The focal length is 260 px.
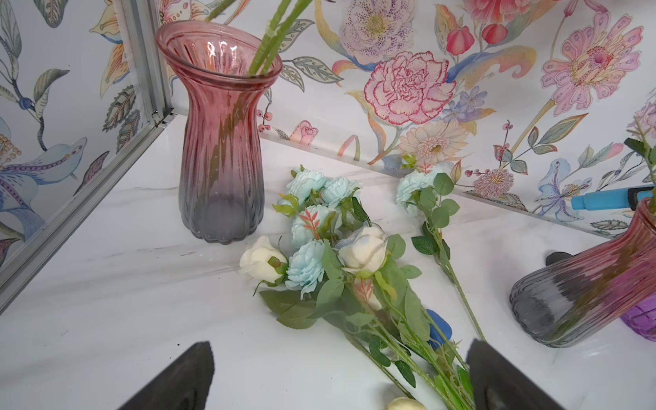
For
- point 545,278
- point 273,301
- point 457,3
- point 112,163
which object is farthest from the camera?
point 112,163

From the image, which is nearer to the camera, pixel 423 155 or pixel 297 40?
pixel 297 40

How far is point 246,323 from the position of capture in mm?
298

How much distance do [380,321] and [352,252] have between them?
0.08 m

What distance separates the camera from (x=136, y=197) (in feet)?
1.19

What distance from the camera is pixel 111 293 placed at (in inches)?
11.14

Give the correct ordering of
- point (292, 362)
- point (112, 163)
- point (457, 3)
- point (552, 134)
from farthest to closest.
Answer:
point (552, 134) > point (112, 163) > point (457, 3) > point (292, 362)

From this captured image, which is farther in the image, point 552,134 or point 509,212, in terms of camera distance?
point 509,212

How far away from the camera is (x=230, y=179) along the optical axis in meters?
0.30

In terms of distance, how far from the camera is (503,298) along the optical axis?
41.6cm

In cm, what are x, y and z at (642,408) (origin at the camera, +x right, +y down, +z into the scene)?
(45.8, 27.7, 35.5)

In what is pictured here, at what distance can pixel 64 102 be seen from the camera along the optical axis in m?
0.35

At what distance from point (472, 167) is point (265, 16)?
1.611 ft

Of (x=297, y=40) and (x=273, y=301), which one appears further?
(x=297, y=40)

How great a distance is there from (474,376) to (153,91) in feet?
1.95

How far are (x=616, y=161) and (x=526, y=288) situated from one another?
1.370 ft

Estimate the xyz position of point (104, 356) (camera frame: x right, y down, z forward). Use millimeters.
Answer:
(-204, 130, 250)

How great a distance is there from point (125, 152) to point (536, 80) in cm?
71.2

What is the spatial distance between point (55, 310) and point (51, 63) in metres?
0.26

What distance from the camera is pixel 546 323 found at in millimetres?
356

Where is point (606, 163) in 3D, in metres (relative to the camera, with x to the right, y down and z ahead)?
(0.609, -0.085, 0.544)

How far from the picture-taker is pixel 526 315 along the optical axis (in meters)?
0.37

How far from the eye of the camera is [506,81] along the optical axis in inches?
17.83
